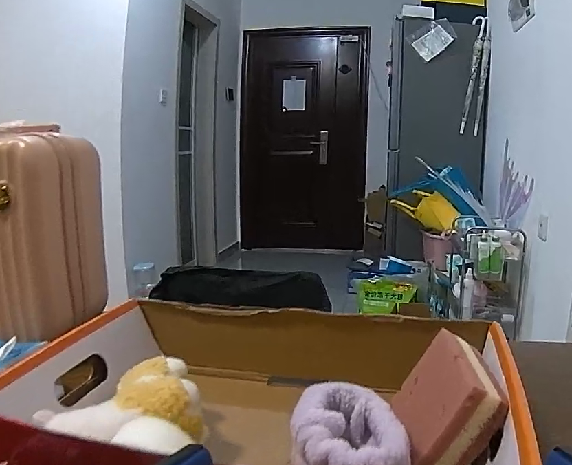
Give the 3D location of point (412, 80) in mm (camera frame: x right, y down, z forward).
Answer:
(694, -906, 2843)

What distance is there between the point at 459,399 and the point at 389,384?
15.0cm

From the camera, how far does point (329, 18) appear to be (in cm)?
449.0

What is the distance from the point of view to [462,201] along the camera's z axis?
233.3 centimetres

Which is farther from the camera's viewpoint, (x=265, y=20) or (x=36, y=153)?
(x=265, y=20)

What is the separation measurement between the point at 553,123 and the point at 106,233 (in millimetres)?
2305

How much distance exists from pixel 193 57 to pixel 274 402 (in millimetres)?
3913

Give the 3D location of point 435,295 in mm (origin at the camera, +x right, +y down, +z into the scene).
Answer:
(730, 302, 2427)

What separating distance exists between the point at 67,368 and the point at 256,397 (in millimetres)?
161

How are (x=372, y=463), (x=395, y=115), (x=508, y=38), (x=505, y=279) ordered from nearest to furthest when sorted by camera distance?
1. (x=372, y=463)
2. (x=505, y=279)
3. (x=508, y=38)
4. (x=395, y=115)

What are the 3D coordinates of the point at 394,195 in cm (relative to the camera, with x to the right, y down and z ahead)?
(61.1, -22.0, 287.9)

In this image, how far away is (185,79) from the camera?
377.5 centimetres

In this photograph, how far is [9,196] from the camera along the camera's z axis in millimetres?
459

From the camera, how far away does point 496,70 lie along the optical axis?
99.41 inches

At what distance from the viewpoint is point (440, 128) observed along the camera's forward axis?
2.855 metres

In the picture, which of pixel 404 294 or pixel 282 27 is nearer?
pixel 404 294

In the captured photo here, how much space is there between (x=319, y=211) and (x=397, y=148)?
195.3 centimetres

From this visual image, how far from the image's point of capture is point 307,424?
0.874ft

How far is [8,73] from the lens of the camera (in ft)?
9.060

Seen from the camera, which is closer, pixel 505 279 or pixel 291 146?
pixel 505 279

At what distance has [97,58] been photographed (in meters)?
2.659

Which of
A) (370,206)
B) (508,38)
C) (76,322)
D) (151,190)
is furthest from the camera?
(370,206)

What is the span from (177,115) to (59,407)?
3377mm
